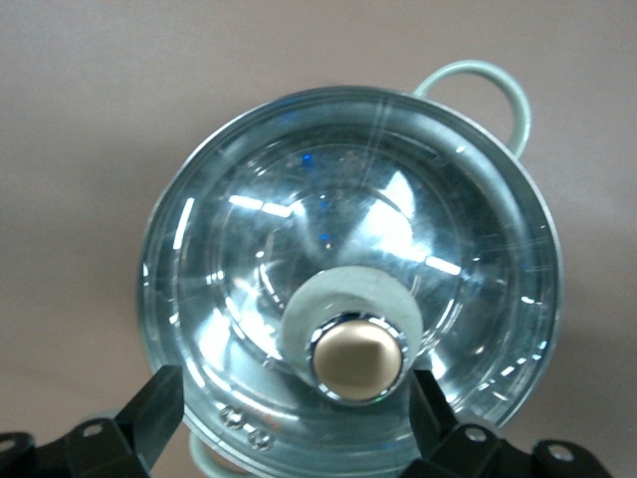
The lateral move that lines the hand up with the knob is 2.7cm right.
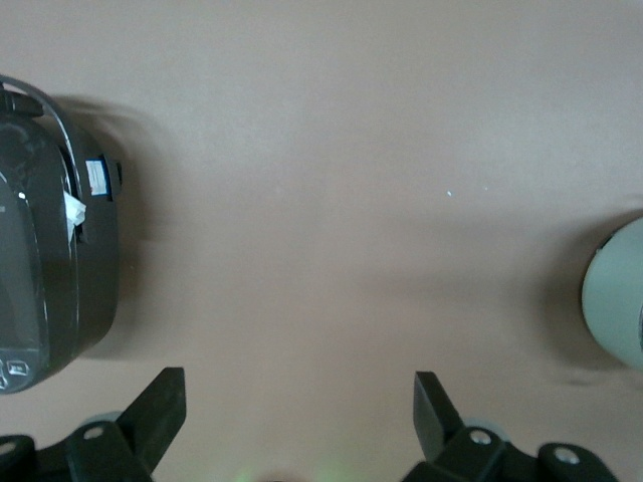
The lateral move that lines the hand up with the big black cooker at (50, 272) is 30.8cm left.
